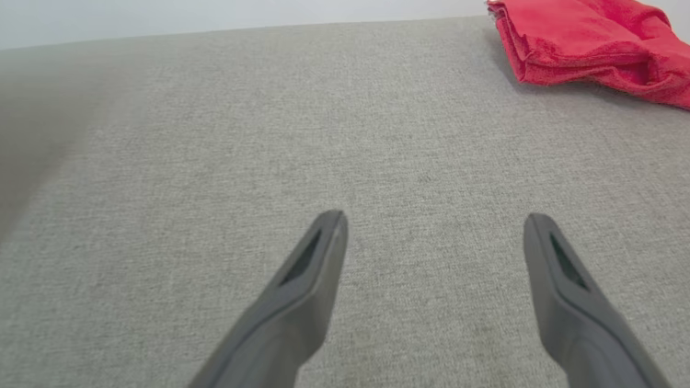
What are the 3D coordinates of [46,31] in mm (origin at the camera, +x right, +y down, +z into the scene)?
(-386, -213, 647)

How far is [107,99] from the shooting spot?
0.325 m

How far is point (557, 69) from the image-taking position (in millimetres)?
273

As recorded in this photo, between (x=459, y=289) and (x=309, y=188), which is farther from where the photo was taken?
(x=309, y=188)

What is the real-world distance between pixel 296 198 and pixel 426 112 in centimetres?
10.1

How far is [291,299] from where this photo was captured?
3.28 inches

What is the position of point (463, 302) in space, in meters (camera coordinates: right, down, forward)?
(0.048, 0.044, 0.182)

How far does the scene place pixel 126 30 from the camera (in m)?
0.648

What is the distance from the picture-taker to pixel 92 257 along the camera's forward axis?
21.9 centimetres

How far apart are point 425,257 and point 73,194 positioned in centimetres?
17.7

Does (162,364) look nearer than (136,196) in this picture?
Yes

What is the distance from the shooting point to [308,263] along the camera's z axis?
0.093 m

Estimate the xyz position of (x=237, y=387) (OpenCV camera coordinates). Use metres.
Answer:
(-0.015, 0.027, 0.070)

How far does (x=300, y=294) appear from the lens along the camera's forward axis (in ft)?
0.275

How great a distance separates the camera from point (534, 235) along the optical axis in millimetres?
93

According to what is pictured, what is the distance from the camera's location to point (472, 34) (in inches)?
15.28

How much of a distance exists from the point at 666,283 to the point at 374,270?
127mm

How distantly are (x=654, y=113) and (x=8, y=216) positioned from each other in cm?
36.7

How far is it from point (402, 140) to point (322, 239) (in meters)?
0.171

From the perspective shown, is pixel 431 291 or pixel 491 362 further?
pixel 431 291

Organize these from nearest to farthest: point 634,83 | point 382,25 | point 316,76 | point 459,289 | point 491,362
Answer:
point 491,362
point 459,289
point 634,83
point 316,76
point 382,25

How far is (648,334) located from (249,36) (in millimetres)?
383

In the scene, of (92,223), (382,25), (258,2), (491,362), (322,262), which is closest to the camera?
(322,262)
